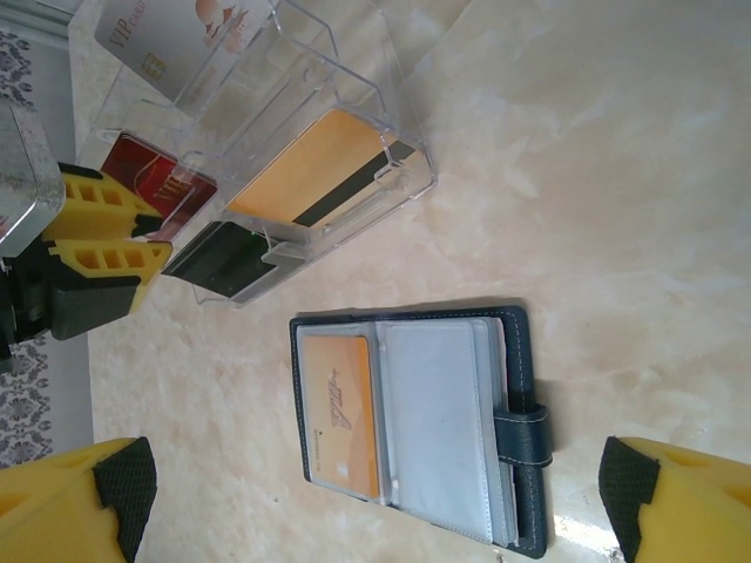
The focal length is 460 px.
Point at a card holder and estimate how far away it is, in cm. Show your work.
Location: (458, 440)
Edges: (418, 313), (424, 520)
Size in pixels = sqrt((424 - 418)^2 + (520 - 313)^2) = 207 px
Actual size ≈ 9.9 cm
Distance = focal length * actual size / size in pixels = 460 * 9.9 / 207 = 22.0 cm
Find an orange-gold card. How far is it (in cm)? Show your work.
Location: (340, 422)
Edges: (333, 336), (345, 488)
Size in pixels = sqrt((345 - 333)^2 + (488 - 336)^2) = 152 px
Actual size ≈ 8.5 cm
Distance = focal length * actual size / size in pixels = 460 * 8.5 / 152 = 25.7 cm
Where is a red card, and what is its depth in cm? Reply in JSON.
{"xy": [139, 164], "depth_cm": 25.4}
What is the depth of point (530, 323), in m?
0.19
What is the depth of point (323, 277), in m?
0.28
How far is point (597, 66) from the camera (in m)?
0.17
